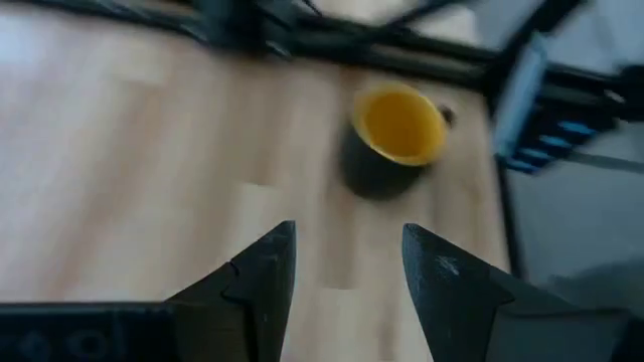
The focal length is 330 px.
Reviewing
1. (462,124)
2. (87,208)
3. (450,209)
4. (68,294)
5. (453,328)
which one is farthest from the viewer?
(462,124)

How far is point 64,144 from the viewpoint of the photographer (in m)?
0.370

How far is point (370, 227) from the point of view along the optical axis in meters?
0.382

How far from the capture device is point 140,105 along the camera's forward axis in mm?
404

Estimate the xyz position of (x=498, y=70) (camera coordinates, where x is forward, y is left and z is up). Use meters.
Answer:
(0.477, -0.256, 0.167)

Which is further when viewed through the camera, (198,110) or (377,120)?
(198,110)

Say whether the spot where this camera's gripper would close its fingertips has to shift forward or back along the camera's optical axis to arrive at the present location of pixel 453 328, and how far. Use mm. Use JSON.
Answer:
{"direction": "back", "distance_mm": 35}

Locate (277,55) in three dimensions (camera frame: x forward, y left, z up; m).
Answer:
(0.468, 0.068, 0.184)

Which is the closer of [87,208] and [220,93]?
[87,208]

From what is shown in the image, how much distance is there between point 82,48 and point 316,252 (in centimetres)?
40.7

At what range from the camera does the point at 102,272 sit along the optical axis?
0.323 metres

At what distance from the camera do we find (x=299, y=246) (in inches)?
14.23

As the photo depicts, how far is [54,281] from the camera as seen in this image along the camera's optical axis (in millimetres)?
314

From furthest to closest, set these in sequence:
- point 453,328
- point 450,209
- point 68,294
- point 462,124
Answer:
point 462,124 > point 450,209 > point 68,294 > point 453,328

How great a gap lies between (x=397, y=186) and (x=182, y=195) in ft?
0.783

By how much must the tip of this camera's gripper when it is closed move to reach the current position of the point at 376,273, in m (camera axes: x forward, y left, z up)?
(0.252, -0.048, -0.080)

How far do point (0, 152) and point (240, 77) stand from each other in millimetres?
280

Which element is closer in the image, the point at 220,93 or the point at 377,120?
the point at 377,120

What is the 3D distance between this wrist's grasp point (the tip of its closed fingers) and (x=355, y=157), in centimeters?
23.4

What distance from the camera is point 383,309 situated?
0.347 metres

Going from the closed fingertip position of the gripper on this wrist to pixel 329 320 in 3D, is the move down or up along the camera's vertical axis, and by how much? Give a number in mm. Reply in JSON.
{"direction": "down", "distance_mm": 121}

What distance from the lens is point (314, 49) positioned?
0.470 meters

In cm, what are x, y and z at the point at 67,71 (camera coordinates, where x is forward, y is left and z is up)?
(40.8, 32.5, 14.2)

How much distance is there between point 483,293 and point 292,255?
0.052m

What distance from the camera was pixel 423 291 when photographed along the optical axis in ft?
0.295

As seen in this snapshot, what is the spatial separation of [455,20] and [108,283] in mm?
618

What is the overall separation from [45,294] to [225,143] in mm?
232
